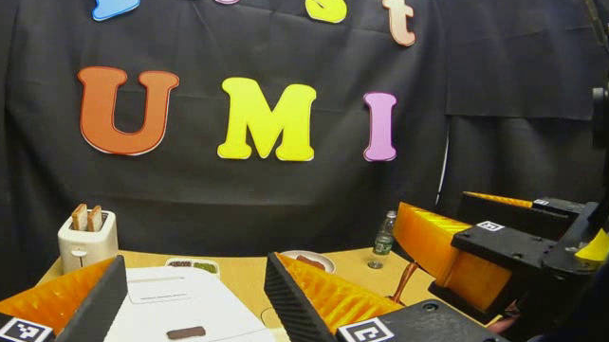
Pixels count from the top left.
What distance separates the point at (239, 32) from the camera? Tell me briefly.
84.7 centimetres or so.

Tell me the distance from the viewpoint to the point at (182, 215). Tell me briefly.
Roughly 86.5 centimetres.

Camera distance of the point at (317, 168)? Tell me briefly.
Approximately 102.9 centimetres.

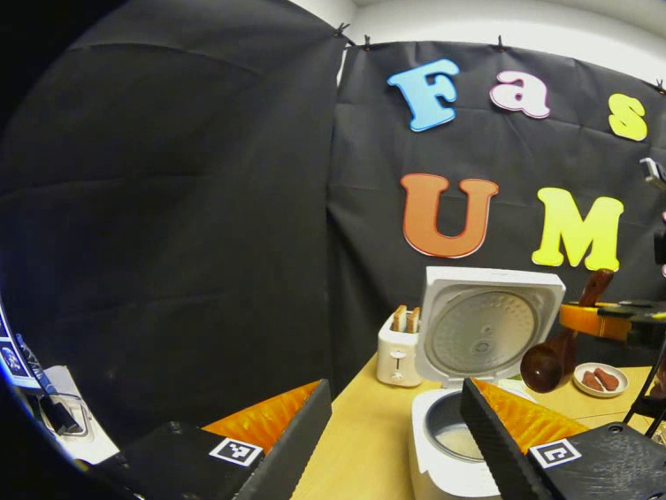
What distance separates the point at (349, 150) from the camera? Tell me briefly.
87.9 centimetres or so.

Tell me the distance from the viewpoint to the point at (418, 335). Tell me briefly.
Roughly 36.4 centimetres.

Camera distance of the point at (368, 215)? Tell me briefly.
Approximately 88.2 centimetres.

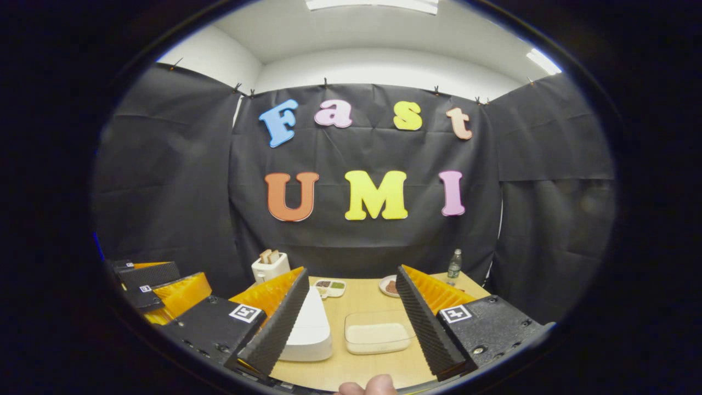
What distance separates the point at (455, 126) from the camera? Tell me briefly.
97.1 centimetres or so.

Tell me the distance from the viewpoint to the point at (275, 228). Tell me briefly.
Roughly 96.9 centimetres.

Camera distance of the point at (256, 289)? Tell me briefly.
Approximately 9.0 centimetres.

